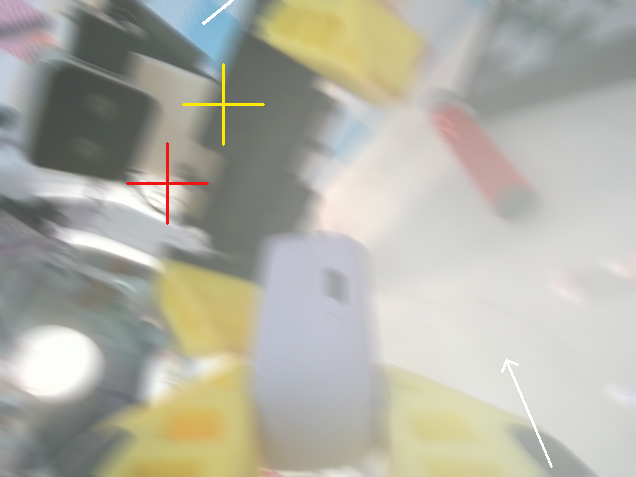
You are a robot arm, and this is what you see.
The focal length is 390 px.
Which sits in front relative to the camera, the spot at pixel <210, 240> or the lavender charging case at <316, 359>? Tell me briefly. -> The lavender charging case at <316, 359> is the nearer one.
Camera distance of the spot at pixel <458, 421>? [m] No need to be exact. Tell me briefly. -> Around 0.07 metres.
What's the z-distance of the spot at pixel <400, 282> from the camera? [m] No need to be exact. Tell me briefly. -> Around 0.45 metres.
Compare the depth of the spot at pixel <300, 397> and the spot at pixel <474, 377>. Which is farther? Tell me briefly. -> The spot at pixel <474, 377> is the more distant one.
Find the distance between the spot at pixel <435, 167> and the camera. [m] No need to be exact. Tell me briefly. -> The depth is 0.50 metres.
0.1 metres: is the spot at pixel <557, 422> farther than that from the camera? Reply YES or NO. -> YES
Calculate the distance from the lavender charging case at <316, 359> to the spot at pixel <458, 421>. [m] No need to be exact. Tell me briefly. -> Roughly 0.03 metres.
